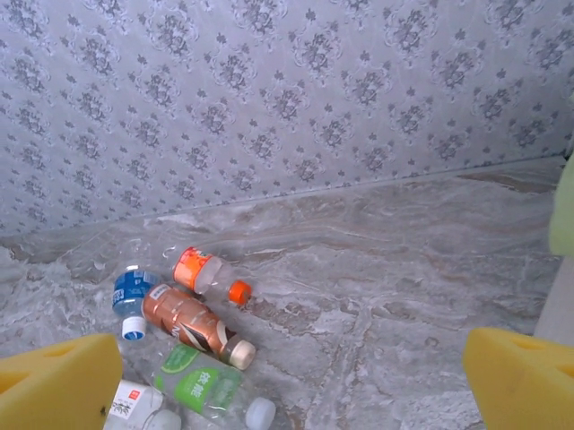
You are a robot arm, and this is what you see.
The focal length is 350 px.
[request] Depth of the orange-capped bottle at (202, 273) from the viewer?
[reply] Its depth is about 49.6 cm.
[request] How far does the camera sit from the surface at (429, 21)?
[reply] It's about 41.8 cm away.
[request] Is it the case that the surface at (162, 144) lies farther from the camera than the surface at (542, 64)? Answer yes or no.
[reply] Yes.
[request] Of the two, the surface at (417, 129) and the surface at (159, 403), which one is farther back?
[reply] The surface at (417, 129).
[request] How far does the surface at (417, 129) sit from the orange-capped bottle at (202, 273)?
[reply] Roughly 38.5 cm.
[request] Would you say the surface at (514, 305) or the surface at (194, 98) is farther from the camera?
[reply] The surface at (194, 98) is more distant.
